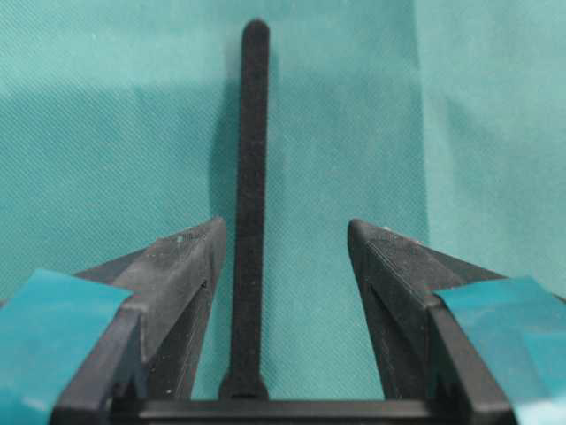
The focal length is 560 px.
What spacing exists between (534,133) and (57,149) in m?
0.199

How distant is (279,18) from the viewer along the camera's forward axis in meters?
0.238

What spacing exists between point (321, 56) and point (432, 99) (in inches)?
1.96

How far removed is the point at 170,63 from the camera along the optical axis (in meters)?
0.238

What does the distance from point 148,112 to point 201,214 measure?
49 mm

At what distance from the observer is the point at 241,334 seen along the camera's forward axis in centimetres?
20.5

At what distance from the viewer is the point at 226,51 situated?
0.783 ft

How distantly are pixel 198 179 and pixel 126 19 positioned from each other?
76 mm

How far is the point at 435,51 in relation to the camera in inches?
9.42

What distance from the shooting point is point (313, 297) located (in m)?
0.224

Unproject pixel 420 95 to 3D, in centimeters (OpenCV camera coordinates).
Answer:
(6.2, -4.8, 23.7)

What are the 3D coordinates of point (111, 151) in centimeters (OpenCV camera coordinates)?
(-6.7, -2.3, 23.3)

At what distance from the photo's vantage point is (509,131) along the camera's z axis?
23.5 cm

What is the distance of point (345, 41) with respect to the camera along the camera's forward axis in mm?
239

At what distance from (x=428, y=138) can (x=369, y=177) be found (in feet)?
0.099

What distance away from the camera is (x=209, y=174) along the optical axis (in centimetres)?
23.2

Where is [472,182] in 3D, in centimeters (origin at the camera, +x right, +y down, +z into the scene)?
(8.2, -1.1, 23.2)

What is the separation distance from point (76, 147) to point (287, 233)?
9.5 centimetres
